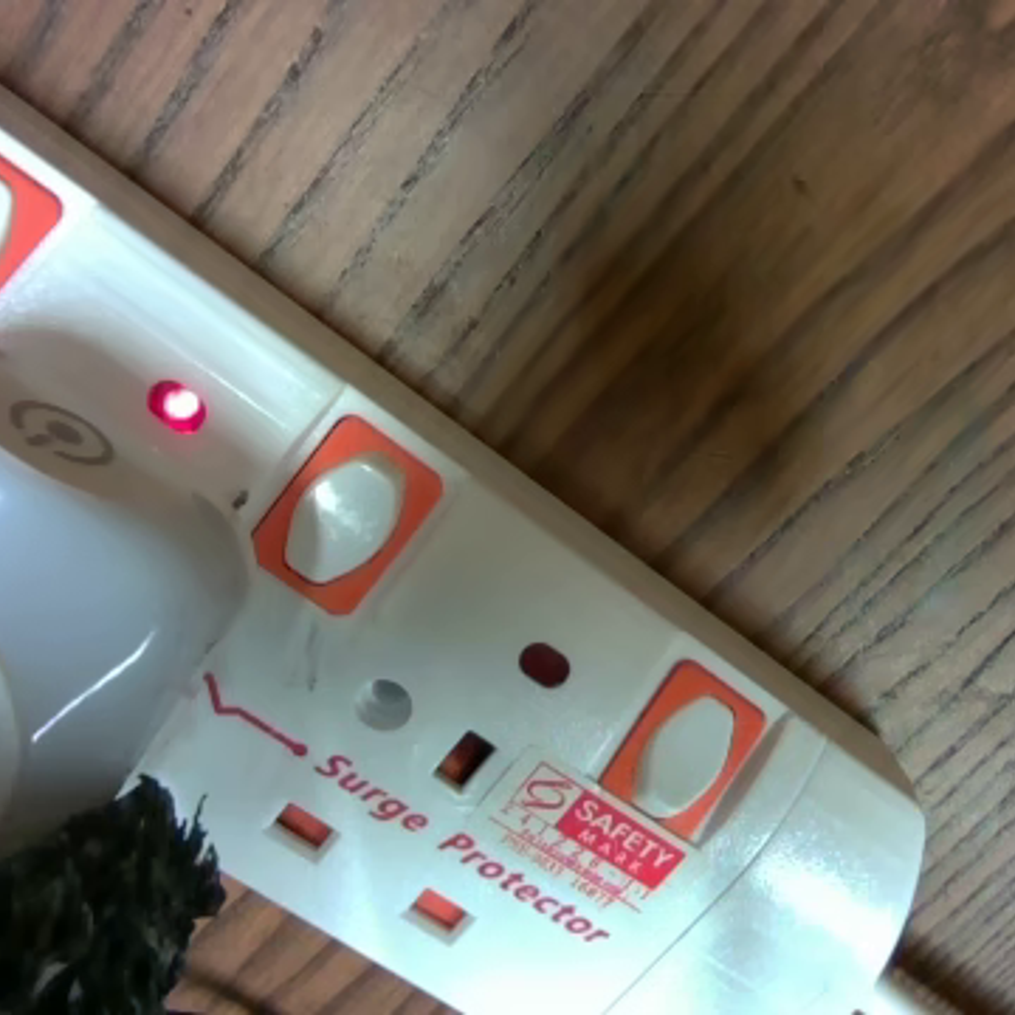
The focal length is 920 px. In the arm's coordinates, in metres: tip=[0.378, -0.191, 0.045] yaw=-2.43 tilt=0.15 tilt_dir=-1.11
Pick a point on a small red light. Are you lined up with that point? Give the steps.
Small red light: at (176, 404)
Going straight down, the gripper lands at: (626, 710)
Error right in the picture ≈ -0.055 m
Error up in the picture ≈ 0.039 m
Picture right, in the arm's axes = (cos(yaw), sin(yaw)) = (cos(-2.43), sin(-2.43)) = (-0.757, -0.653)
Picture up, in the arm's axes = (-sin(yaw), cos(yaw)) = (0.653, -0.757)
Move = error right * picture right + error up * picture up = -0.055 * (-0.757, -0.653) + 0.039 * (0.653, -0.757) = (0.067, 0.006) m
Goal = tip + move = (0.378, -0.191) + (0.067, 0.006) = (0.445, -0.185) m
Length of the move = sqrt(0.067^2 + 0.006^2) = 0.067 m
Lined up (within 0.02 m)? 0.067 >= 0.02, so no
